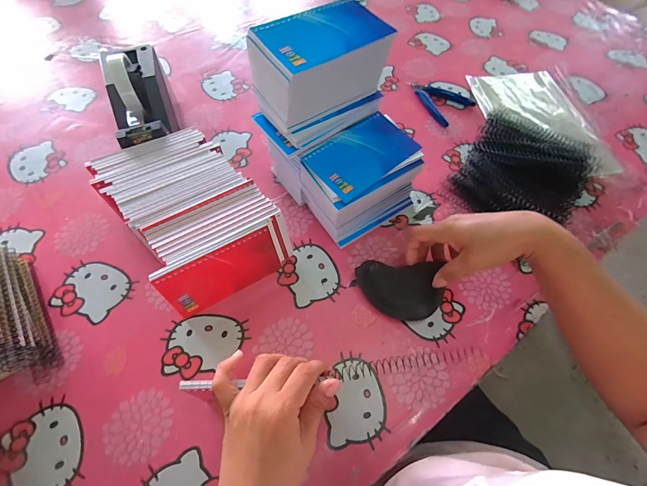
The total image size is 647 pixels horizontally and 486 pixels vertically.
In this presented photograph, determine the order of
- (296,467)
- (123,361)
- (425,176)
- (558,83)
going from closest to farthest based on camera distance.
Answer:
(296,467), (123,361), (425,176), (558,83)

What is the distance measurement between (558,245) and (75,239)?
0.557m

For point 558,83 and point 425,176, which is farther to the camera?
point 558,83

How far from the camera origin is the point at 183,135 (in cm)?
40.8

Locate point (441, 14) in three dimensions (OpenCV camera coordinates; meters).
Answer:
(0.272, -0.523, 0.728)

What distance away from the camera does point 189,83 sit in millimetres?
581

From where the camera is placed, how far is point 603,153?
0.510 metres

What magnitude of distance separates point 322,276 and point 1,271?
34.7 cm

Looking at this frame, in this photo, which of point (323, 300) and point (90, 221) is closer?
point (323, 300)

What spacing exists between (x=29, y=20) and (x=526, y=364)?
1.622m

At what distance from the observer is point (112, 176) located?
1.228ft

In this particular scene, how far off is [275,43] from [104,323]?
363 millimetres

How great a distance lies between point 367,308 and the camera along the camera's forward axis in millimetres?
388

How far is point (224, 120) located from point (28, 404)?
17.79 inches

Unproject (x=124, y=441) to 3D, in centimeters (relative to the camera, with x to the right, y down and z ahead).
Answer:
(-19.7, 19.7, 31.4)

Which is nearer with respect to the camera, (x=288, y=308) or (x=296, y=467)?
(x=296, y=467)

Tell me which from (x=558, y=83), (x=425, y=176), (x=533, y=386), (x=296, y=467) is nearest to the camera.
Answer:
(x=296, y=467)

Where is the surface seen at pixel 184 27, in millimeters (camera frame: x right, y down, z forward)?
(-296, -460, 677)

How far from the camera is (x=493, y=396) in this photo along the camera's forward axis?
1.113m

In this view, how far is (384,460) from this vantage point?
1.037 feet

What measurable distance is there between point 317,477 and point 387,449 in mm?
74

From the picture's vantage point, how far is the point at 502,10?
724 millimetres

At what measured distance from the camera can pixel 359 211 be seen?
397 millimetres
